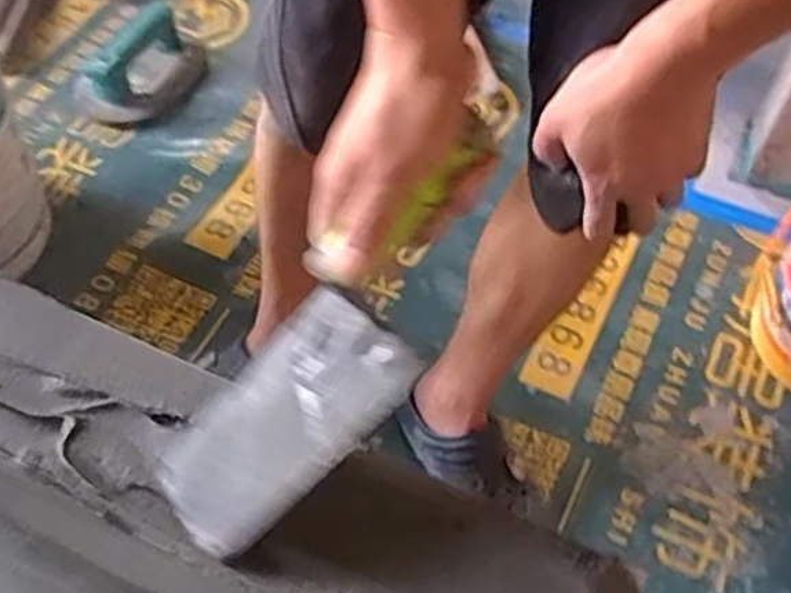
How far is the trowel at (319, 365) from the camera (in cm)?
48.1
